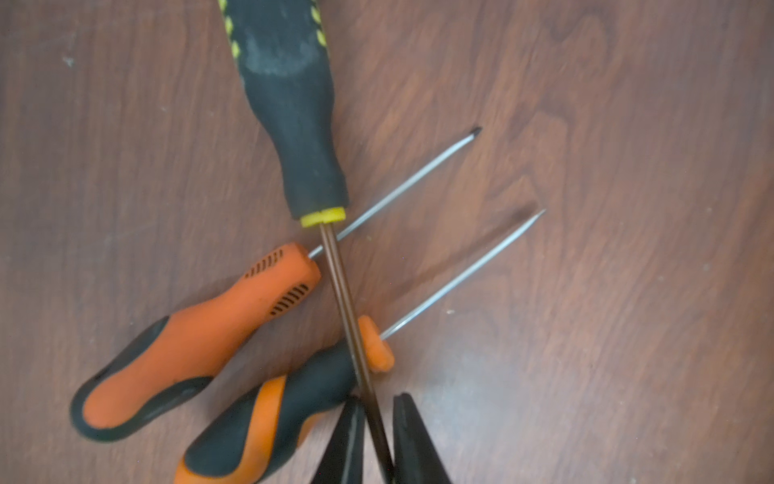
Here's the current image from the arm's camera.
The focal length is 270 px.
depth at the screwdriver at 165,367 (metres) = 0.08
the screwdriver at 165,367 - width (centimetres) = 2
